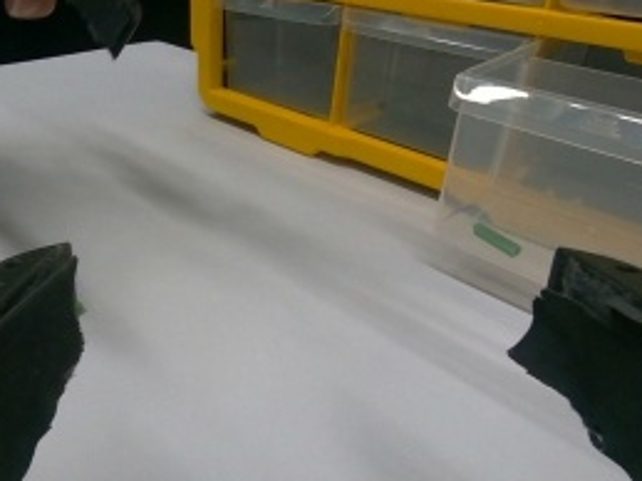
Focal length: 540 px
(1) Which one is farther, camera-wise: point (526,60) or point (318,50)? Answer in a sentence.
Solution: Point (318,50), it's more distant.
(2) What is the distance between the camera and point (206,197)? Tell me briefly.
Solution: Roughly 336 mm from the viewpoint.
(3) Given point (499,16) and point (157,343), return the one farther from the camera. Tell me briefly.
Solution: Farther: point (499,16)
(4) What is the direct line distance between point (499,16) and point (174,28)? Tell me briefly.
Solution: roughly 534 mm
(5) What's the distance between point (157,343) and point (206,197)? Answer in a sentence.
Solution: The distance is about 135 mm.
